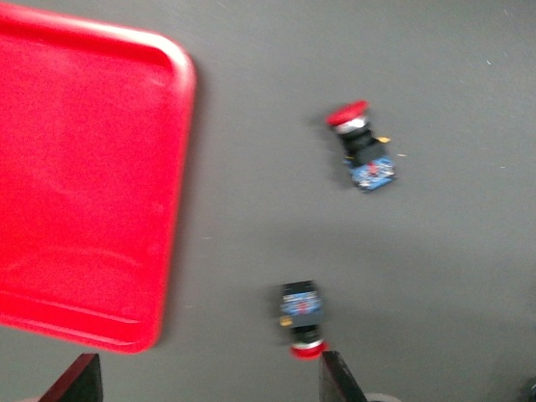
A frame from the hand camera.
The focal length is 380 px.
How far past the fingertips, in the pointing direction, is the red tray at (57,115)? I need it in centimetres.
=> 23.6 centimetres.
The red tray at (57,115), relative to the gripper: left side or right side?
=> Left.
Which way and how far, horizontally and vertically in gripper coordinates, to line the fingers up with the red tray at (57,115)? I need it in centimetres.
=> Left: 17.5 centimetres, up: 16.7 centimetres.
